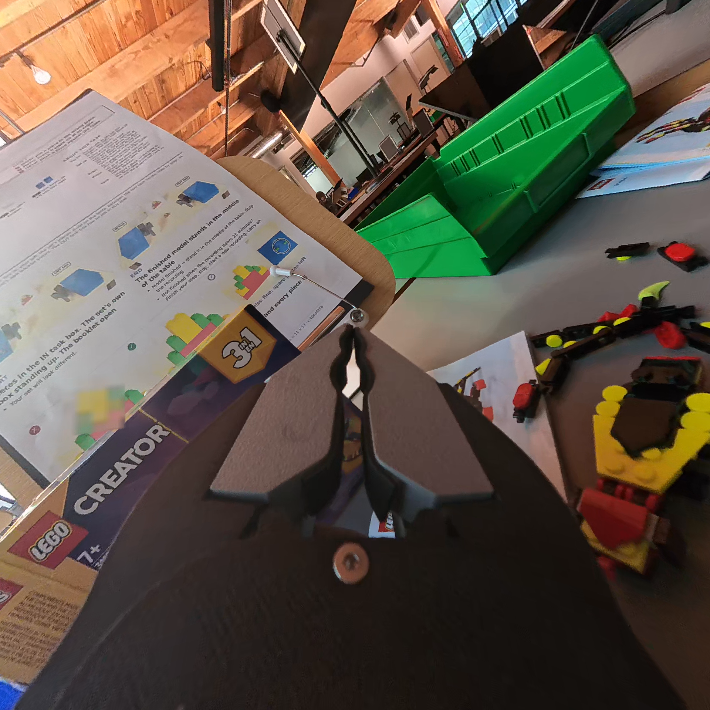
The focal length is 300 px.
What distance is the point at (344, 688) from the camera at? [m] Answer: Around 0.038 m.
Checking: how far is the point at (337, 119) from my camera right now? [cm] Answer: Around 194.7 cm.
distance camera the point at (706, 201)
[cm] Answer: Around 18.6 cm.
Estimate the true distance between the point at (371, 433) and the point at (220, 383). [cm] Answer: Around 11.4 cm.
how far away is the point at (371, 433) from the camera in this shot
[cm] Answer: Around 7.9 cm.
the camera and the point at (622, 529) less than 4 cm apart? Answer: No.
